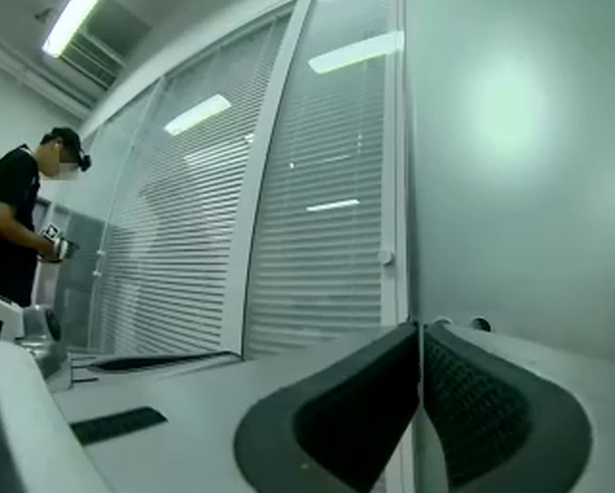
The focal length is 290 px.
Q1. is the camera less than 800 millimetres away from pixel (497, 192)
A1. yes

Q2. is the camera less than 2000 millimetres away from pixel (294, 71)
A2. yes

Q3. is the camera less than 3000 millimetres away from pixel (186, 66)
A3. yes

Q4. is the camera less than 300 millimetres away from pixel (395, 242)
A4. no

Q5. is the camera less than 2000 millimetres away from pixel (240, 256)
A5. yes

Q6. is the camera less than 2200 millimetres away from pixel (196, 256)
A6. yes

Q7. Say the depth of pixel (372, 269). [millimetres] A rough figure will do. Number only.
A7. 582

